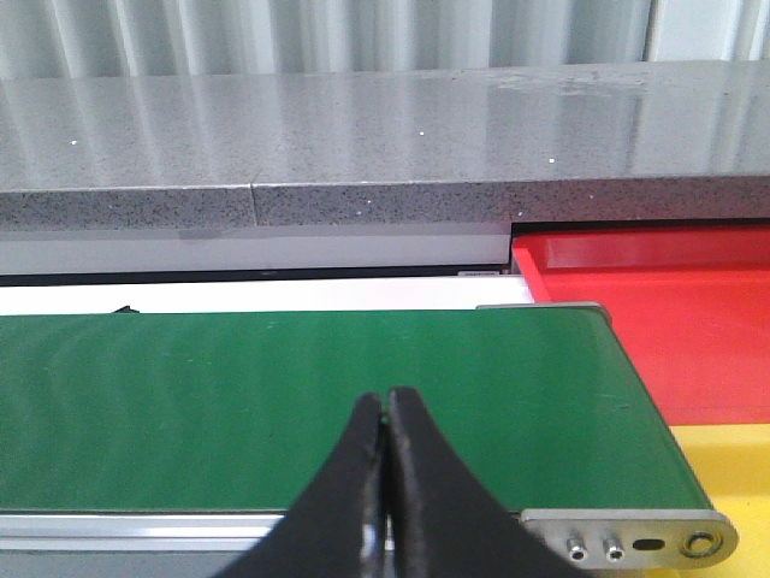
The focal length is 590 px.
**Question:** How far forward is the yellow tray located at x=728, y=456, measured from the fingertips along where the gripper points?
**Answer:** 16.1 centimetres.

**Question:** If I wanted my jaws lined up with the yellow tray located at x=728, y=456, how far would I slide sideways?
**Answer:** 17.6 centimetres to the right.

